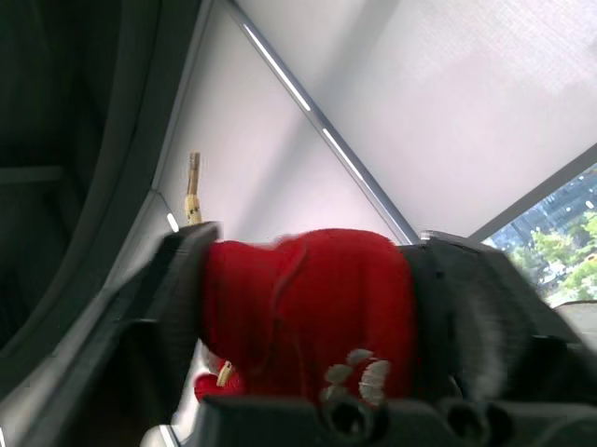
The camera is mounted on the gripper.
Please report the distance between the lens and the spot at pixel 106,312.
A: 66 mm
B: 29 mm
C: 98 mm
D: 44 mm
A: 66 mm
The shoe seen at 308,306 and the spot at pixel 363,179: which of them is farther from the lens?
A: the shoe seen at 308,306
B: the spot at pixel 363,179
B: the spot at pixel 363,179
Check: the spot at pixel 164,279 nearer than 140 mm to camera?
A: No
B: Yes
B: Yes
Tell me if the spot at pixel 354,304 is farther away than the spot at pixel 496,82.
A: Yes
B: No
B: No
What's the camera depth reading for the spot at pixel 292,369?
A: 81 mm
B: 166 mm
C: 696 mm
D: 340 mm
A: 81 mm
